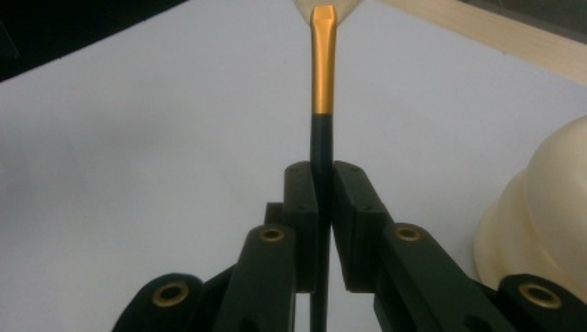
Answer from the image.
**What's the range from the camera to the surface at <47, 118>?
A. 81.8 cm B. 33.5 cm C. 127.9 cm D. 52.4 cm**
B. 33.5 cm

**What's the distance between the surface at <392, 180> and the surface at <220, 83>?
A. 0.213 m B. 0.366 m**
A. 0.213 m

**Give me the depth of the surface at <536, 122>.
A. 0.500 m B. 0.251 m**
B. 0.251 m

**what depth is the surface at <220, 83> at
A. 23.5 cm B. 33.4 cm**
B. 33.4 cm

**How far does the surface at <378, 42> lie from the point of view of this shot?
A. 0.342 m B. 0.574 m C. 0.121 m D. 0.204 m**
A. 0.342 m

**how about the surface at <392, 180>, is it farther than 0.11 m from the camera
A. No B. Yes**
B. Yes

